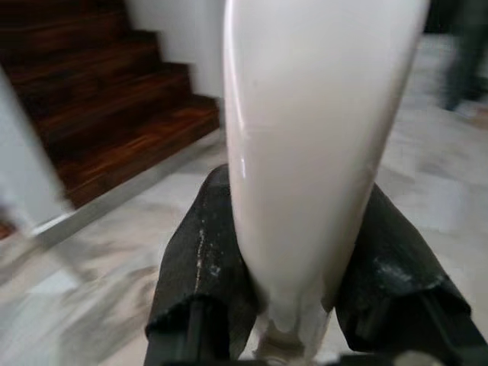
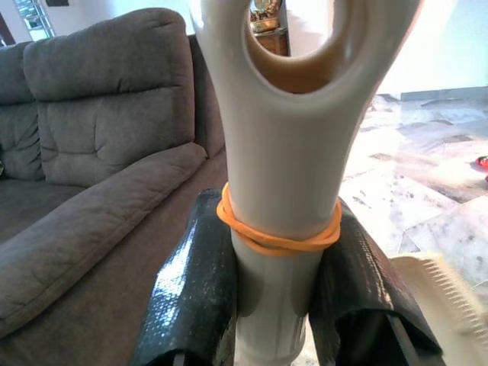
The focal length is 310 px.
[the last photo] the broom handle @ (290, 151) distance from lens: 7.0 centimeters.
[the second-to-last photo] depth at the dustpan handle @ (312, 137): 7.1 centimeters.
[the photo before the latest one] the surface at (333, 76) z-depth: 6.7 centimeters.
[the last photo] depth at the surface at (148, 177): 84.4 centimeters.
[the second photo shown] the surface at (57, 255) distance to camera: 60.7 centimeters.
